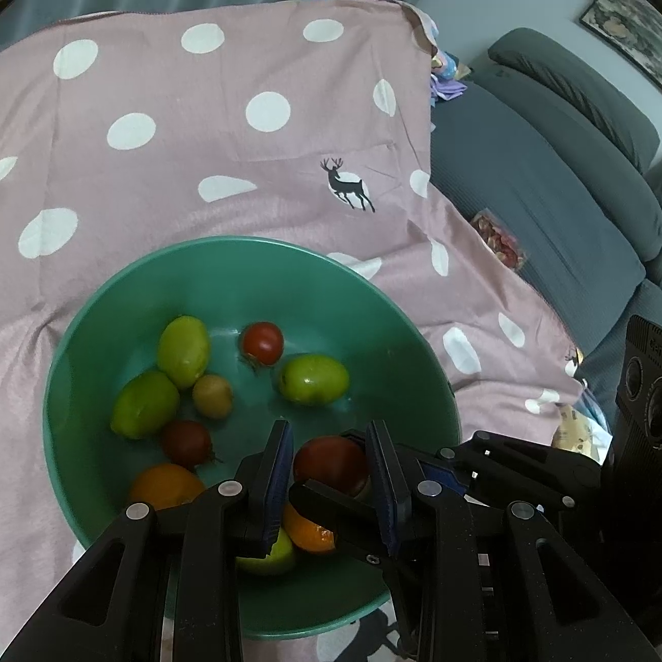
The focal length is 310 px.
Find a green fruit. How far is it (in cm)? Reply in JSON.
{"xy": [314, 378], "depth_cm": 20.0}
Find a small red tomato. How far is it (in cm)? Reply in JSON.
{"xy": [261, 342], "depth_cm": 20.8}
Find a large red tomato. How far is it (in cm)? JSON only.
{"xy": [330, 464], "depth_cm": 11.0}
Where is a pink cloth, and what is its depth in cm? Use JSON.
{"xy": [180, 168], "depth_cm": 29.6}
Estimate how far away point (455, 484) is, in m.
0.111
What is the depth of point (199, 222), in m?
0.261
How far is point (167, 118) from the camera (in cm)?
30.1
